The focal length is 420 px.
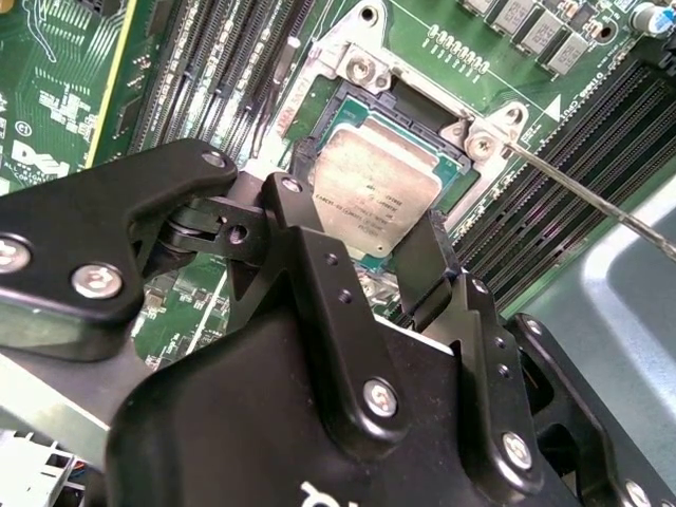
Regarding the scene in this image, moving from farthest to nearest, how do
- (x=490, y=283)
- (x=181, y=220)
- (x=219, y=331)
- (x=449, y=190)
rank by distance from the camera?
(x=219, y=331) > (x=490, y=283) > (x=449, y=190) > (x=181, y=220)

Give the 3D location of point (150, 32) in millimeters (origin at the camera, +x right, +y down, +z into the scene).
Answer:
(-48, -57, 107)

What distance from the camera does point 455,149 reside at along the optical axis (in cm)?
14.0

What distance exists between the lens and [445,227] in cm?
14.7

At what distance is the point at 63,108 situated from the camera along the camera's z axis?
0.14m

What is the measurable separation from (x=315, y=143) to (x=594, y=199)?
8.2 centimetres

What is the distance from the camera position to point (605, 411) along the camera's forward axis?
103 mm

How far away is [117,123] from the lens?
0.12 m

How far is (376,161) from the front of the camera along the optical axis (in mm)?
134

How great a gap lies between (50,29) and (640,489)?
0.625ft

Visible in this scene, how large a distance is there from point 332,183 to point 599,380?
0.11m

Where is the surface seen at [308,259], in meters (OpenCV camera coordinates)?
(-0.005, 0.002, 0.086)

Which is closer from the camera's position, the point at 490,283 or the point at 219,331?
the point at 490,283

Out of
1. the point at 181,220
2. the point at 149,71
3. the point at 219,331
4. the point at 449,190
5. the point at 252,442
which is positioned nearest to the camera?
the point at 252,442

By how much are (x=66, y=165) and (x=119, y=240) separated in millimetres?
102

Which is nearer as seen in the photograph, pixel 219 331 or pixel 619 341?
pixel 619 341

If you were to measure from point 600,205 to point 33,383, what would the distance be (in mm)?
117

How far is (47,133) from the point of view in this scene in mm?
141

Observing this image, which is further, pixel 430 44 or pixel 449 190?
pixel 449 190

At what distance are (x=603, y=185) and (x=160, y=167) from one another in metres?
0.14

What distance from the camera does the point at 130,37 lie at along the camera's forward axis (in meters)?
0.10

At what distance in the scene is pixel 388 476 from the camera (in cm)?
6.2

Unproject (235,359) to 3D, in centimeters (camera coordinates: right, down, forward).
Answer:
(-1.6, 1.7, 6.6)
